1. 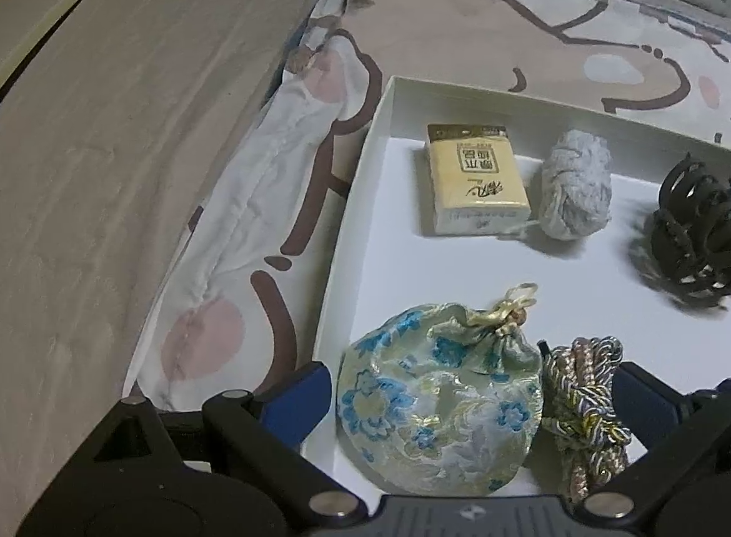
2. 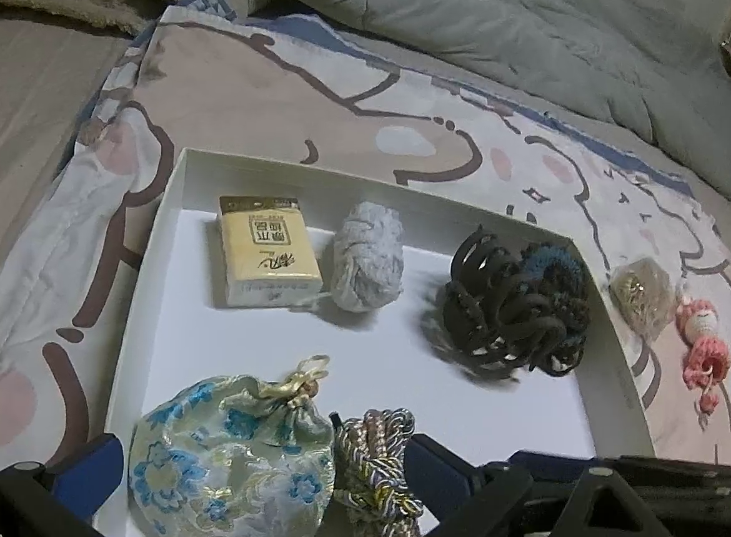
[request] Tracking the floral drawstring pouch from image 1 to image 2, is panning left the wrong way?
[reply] no
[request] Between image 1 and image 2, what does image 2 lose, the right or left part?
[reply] left
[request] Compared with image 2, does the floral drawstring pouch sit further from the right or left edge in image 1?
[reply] left
